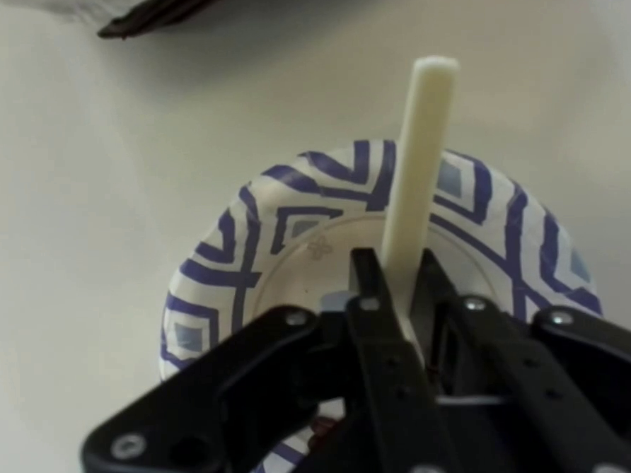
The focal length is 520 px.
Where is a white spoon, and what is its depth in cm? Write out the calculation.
Pixel: (419, 156)
Opposite edges: (393, 179), (435, 188)
Span in the image = √((435 − 393)² + (188 − 179)²) = 43 px
Real span ≈ 1.2 cm
Depth = focal length × real span ÷ span in the image = 520 × 1.2 ÷ 43 = 14.5 cm
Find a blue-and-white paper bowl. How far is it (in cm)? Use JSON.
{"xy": [210, 276], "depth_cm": 17.5}
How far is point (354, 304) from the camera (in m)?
0.130
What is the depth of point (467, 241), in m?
0.178
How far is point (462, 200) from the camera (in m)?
0.170
